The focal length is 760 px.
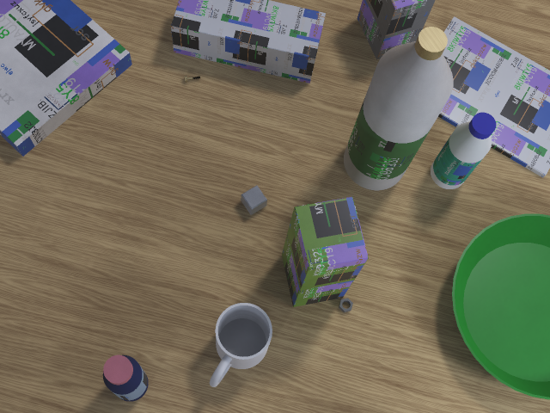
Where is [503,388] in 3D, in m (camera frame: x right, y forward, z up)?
(0.291, 0.963, -0.231)

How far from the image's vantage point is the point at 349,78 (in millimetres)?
1101

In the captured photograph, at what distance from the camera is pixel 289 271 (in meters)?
0.958

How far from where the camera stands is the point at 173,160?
1.039 m

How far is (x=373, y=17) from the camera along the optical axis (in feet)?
3.527

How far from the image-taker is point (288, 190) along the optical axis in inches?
40.76

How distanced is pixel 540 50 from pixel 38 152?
0.746 meters

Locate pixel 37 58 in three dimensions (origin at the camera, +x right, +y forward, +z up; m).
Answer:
(-0.324, 1.040, 0.202)

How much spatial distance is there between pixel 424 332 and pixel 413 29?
422mm

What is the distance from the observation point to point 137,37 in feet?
3.611

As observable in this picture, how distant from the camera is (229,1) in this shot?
1.050 metres

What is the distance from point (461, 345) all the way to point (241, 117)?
1.410 feet

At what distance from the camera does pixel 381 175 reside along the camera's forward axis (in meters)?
0.992

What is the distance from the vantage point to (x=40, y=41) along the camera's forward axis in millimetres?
1049

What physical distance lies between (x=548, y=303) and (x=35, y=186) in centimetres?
69.8

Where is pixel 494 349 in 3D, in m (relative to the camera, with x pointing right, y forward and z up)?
(0.283, 0.975, -0.185)
